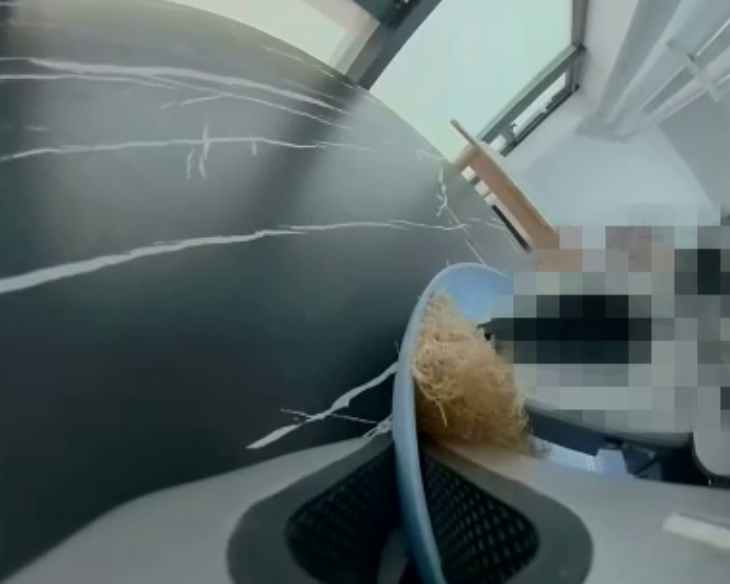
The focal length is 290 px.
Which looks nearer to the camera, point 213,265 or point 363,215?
point 213,265

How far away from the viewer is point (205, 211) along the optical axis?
0.415 ft

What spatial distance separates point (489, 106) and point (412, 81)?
996 mm

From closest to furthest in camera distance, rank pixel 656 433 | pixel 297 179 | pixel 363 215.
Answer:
1. pixel 656 433
2. pixel 297 179
3. pixel 363 215

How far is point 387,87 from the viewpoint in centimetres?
100.2

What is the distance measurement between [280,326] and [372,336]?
4.7cm

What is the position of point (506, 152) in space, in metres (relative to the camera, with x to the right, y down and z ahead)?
(1.497, -1.531, 2.713)

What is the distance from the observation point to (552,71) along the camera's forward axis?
5.182 feet

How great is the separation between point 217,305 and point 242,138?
127mm

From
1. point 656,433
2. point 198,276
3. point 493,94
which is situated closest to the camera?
point 656,433

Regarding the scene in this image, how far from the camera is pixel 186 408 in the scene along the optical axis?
8.1 centimetres

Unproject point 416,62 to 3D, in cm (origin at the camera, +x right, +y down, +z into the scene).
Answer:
(18.0, -90.9, 95.2)

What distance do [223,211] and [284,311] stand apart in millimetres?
59

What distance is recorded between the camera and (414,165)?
1.134 ft

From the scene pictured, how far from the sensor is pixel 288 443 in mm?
92

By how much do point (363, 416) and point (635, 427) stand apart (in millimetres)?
103

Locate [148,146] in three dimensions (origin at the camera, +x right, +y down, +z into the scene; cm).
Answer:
(-11.3, -7.4, 12.5)

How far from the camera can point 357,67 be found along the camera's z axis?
0.773 meters

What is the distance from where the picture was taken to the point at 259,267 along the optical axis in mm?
128

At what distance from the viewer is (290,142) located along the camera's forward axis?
0.204 metres

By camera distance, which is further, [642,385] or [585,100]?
[585,100]

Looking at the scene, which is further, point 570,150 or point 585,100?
point 570,150

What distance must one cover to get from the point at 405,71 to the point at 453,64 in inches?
12.33
